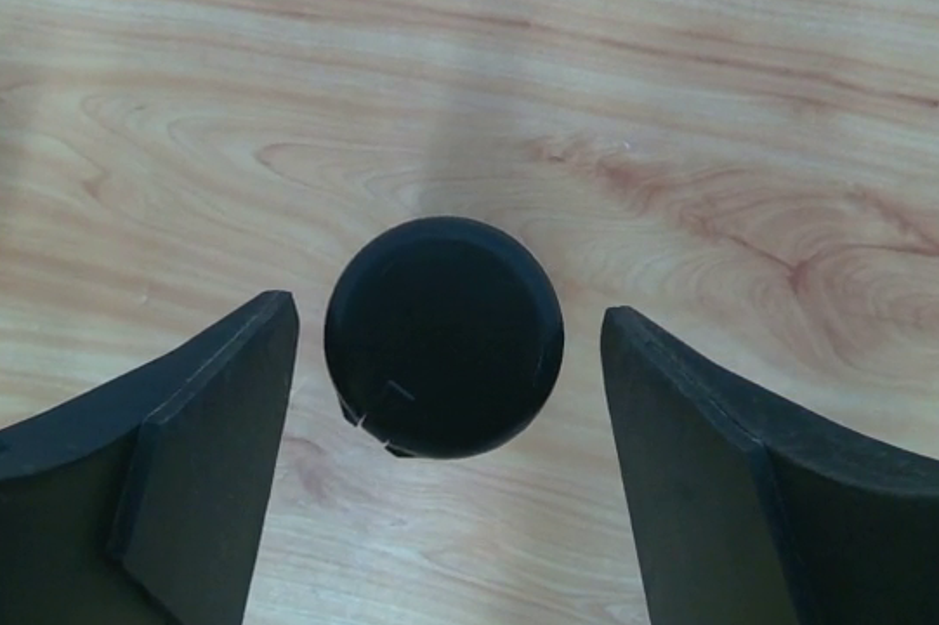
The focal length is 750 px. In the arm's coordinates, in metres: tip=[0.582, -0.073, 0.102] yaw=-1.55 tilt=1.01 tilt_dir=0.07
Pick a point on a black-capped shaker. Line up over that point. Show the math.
Black-capped shaker: at (443, 361)
Spot straight below the gripper: (445, 314)
Error right in the image ~ 0.002 m
Error up in the image ~ -0.008 m
Image right, in the arm's axes = (cos(yaw), sin(yaw)) = (cos(-1.55), sin(-1.55)) = (0.021, -1.000)
Image up, in the arm's axes = (-sin(yaw), cos(yaw)) = (1.000, 0.021)
Move = error right * image right + error up * image up = 0.002 * (0.021, -1.000) + (-0.008) * (1.000, 0.021) = (-0.008, -0.002) m
Target = tip + move = (0.582, -0.073) + (-0.008, -0.002) = (0.574, -0.075) m
Length of the move = sqrt((-0.008)**2 + (-0.002)**2) = 0.008 m
Lined up to begin with (within 0.02 m)? 0.008 < 0.02, so yes
